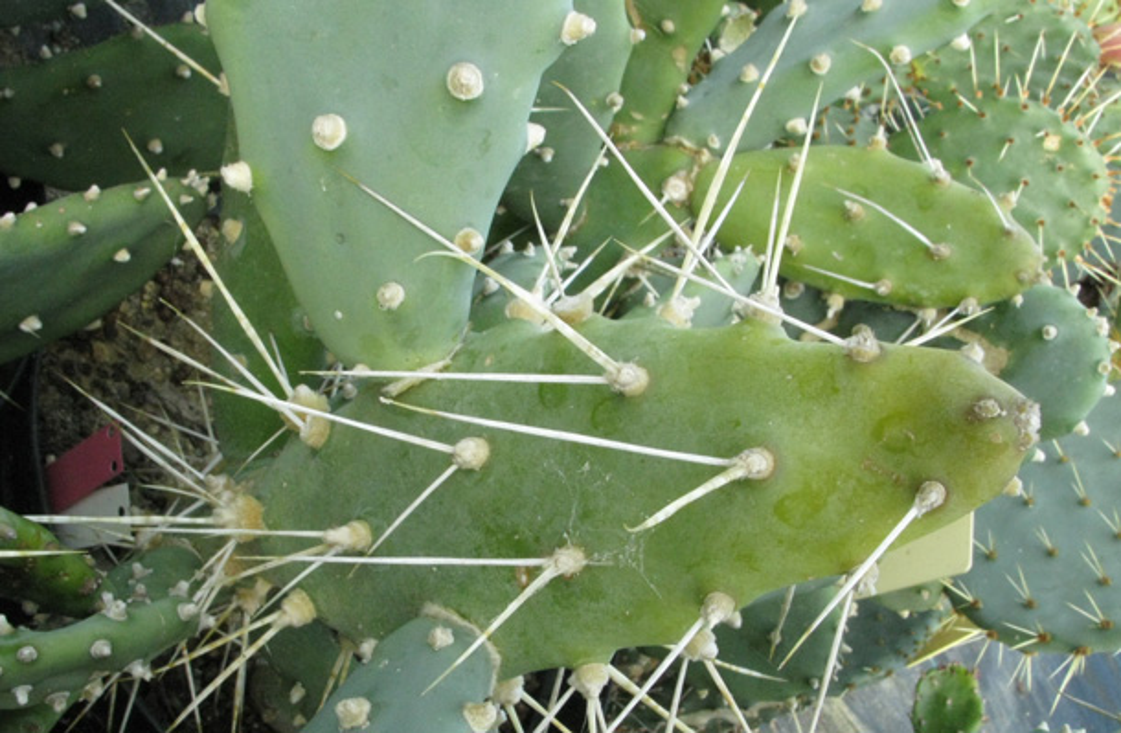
From this vantage point, how far off is the green cactus pad near (618, 489) (meters)? Digits only.
0.358
What is the distance between the red label tag near (85, 469) and the green cactus pad near (618, 489), measured point to point (meters)? Digits only.
0.223
Camera distance of the red label tag near (85, 469) (meters)? Digits only.
0.505
Give me the range from the camera to pixel (226, 412). Give it in meters. Digits only.
0.489
Which lies at the greater depth: pixel (750, 447) or pixel (166, 616)?
pixel (166, 616)
From pixel (226, 412), how far is pixel (750, 447) (meters)? Digits only.
0.210
